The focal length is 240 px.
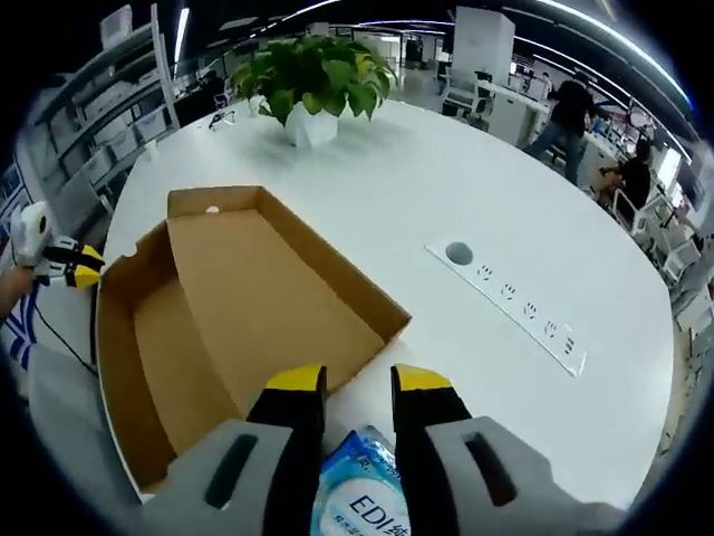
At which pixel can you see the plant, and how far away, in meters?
[312,73], 0.347 meters

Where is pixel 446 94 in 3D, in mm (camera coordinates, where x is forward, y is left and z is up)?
(2294, -1147, 2188)

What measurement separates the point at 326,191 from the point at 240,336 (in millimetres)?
301

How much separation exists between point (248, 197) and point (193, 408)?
30.5 cm

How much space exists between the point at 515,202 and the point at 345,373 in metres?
0.443

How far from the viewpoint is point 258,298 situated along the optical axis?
0.206 m

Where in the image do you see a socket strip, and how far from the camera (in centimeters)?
[520,307], 24.8 centimeters

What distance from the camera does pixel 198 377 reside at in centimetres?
19.9

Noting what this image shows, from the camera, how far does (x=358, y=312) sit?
0.788 feet

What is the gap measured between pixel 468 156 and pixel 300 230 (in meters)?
0.464

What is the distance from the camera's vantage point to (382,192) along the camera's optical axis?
39.1 cm

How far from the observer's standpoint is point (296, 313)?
21.1cm

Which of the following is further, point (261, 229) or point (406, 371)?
point (261, 229)

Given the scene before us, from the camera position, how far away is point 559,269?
280mm

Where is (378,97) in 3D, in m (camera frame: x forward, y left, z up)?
(0.427, -0.046, 0.370)

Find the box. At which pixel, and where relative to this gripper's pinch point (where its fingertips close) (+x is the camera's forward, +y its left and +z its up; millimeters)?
(212,324), offset (32, 129, 6)

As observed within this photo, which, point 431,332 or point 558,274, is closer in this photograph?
point 431,332

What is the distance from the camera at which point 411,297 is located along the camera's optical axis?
0.873 ft

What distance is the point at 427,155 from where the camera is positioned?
485mm

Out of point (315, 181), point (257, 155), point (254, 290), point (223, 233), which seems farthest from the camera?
point (257, 155)

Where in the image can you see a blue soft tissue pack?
(363, 508)
